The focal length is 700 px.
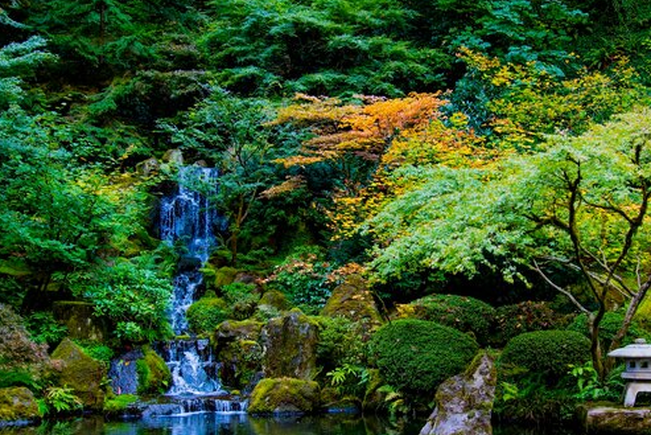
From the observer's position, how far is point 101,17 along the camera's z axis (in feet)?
83.0

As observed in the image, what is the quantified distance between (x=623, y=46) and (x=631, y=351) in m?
16.0

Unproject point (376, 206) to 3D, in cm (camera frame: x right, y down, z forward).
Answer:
(114, -23, 1546)

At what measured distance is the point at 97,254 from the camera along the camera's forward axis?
15.7 metres

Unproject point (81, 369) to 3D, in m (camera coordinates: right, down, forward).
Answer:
(-4.52, 2.82, 13.11)

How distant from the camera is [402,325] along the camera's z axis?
488 inches

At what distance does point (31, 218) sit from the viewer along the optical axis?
14.5 metres

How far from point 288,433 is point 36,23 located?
1937 cm

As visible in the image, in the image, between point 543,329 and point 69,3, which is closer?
point 543,329

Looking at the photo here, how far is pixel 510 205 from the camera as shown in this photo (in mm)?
9597

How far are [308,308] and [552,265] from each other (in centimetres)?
581

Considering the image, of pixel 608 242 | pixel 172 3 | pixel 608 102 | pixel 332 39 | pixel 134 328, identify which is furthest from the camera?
pixel 172 3

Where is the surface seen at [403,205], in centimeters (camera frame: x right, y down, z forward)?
(131, -20, 1168)

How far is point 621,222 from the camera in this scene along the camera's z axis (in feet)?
35.6

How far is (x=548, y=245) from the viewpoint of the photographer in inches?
473

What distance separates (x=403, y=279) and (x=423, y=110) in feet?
13.7

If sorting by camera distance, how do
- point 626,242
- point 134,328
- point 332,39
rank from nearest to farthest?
point 626,242 → point 134,328 → point 332,39

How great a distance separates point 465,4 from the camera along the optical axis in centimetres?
2441

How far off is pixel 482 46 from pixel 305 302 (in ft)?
32.6

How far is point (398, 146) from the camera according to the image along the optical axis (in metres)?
15.7

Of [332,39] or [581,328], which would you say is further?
[332,39]

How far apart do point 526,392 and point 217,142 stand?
13.1 meters
